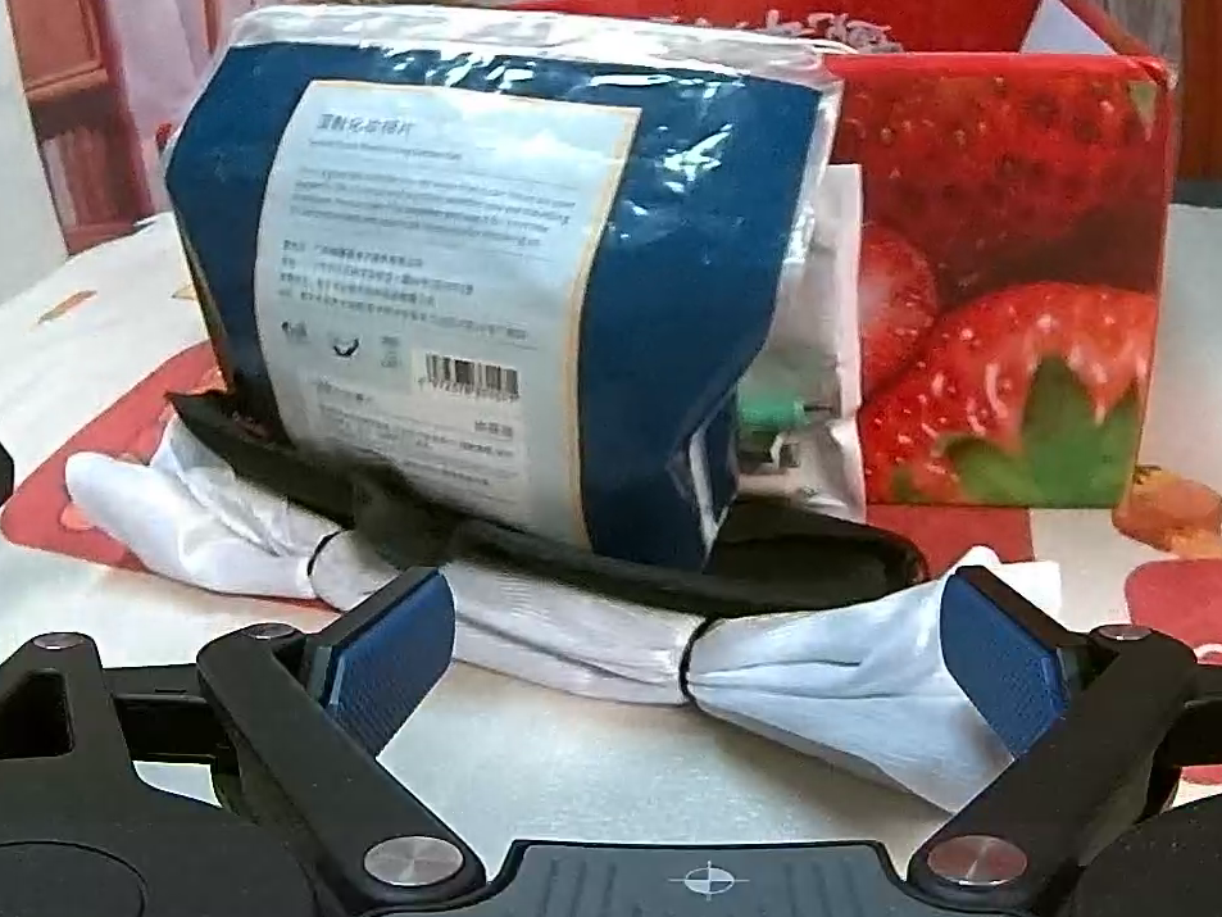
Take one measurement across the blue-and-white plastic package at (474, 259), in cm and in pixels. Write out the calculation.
Real span: about 12.4 cm
Opposite edges: (421, 490), (531, 13)
Apparent span = sqrt((531 - 421)^2 + (490 - 13)^2) = 490 px
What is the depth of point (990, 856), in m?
0.06
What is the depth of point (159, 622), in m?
0.25
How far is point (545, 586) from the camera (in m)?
0.23
